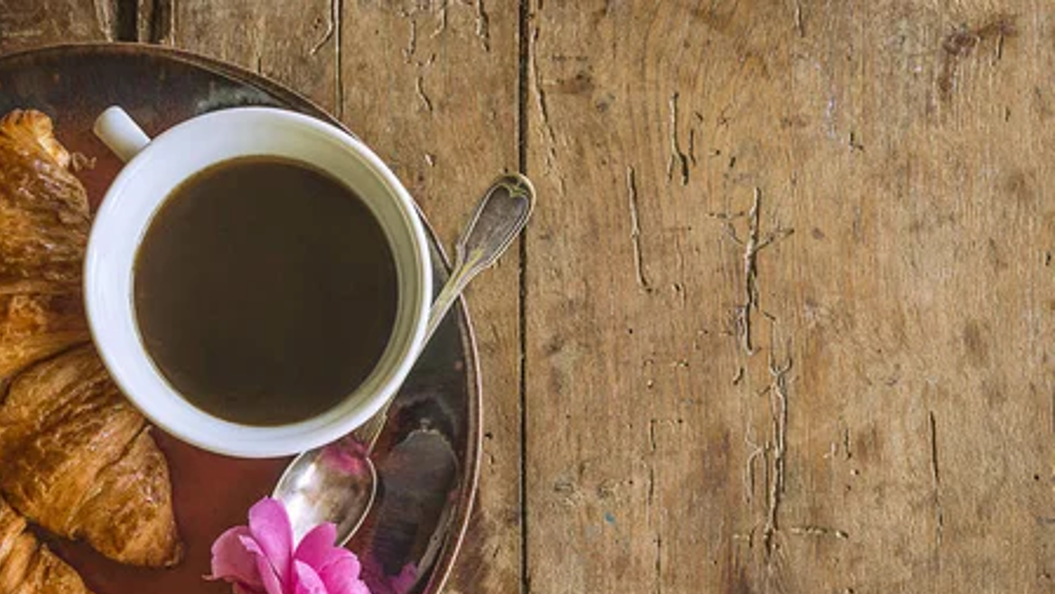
i need the depth for the metal spoon @ x=348, y=456
21.6 inches

how far away is the dark round plate @ x=200, y=482 from the metal spoon @ x=348, y=456
1.7 inches

distance from camera to the cup of black coffee @ x=254, y=280?
20.9 inches

